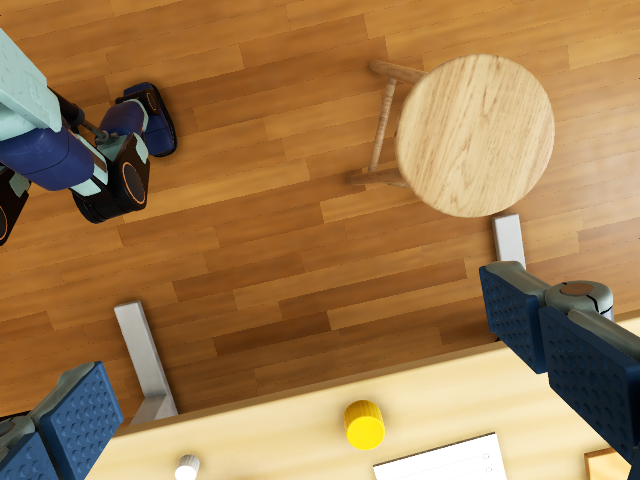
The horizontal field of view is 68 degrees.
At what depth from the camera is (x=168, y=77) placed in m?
1.236

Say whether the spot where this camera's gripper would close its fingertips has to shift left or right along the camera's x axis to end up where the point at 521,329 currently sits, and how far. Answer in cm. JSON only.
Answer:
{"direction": "right", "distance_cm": 6.7}

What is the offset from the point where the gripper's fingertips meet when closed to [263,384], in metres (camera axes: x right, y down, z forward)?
(-0.164, 0.401, 1.276)

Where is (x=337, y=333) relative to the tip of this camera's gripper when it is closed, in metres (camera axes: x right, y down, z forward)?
(0.060, 0.241, 1.248)

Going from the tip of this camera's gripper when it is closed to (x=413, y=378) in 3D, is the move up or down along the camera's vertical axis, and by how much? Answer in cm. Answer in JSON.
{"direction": "down", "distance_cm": 14.2}

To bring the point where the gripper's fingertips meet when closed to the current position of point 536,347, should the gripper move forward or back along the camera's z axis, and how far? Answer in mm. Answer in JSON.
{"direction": "back", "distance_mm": 31}

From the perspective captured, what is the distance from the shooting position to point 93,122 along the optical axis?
125.3 cm

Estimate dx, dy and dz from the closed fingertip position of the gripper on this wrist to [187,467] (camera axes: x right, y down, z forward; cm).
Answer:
(-16.1, 25.3, 43.9)

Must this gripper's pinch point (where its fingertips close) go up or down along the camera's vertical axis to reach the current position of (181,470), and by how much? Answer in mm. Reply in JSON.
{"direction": "down", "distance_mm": 257}

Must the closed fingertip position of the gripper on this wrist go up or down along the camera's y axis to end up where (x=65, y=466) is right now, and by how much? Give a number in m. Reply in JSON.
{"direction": "down", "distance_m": 0.028}

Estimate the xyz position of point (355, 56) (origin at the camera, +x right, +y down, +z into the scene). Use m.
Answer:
(0.093, -0.480, 1.243)

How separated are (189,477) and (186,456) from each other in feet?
0.085

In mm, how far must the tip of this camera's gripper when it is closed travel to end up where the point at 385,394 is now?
490

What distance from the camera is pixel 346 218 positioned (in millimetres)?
1338

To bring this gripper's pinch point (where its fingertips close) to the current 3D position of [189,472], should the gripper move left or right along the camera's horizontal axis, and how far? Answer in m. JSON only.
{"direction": "left", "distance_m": 0.159}

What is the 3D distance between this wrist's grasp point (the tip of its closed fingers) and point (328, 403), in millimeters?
485

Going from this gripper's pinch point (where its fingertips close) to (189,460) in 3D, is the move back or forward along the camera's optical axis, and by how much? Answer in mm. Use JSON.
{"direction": "forward", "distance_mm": 449}

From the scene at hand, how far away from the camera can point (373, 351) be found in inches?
56.39

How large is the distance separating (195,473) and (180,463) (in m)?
0.023

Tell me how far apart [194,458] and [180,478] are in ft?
0.091
